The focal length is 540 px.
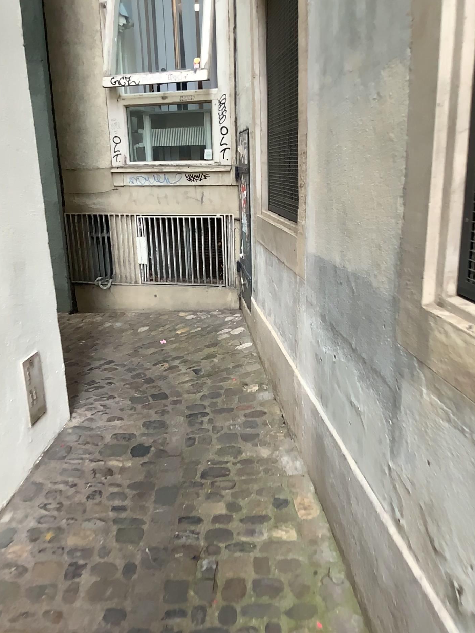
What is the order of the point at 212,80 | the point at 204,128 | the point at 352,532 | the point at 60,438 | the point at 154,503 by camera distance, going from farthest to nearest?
the point at 204,128 > the point at 212,80 > the point at 60,438 > the point at 154,503 > the point at 352,532

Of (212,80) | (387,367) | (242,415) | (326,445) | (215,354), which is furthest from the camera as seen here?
(212,80)

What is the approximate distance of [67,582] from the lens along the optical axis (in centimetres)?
178

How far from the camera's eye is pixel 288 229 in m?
2.61

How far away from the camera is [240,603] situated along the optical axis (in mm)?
1695

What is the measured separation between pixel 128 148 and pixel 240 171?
1.15m

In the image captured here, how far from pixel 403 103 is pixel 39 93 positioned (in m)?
3.97

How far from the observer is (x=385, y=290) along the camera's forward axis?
1335 millimetres

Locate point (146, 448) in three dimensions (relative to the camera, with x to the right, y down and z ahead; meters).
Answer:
(-0.43, 0.62, 2.53)

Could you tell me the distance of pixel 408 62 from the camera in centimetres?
113

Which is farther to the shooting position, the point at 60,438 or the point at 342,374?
the point at 60,438

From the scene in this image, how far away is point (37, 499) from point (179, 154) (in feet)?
10.4

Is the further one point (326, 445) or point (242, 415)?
point (242, 415)

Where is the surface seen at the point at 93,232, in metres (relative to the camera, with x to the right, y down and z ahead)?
(-1.27, -0.74, 4.74)

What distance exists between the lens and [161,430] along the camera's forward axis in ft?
8.83

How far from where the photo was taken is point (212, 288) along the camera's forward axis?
4624mm

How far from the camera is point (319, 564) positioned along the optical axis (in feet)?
5.99

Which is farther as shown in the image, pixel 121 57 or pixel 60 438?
pixel 121 57

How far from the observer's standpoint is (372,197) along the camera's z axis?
4.56 feet

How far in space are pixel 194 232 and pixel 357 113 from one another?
308cm

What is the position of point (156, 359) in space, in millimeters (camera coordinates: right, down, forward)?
(-542, 288, 3624)

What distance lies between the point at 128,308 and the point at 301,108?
3011mm

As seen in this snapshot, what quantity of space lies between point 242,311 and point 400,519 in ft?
10.2
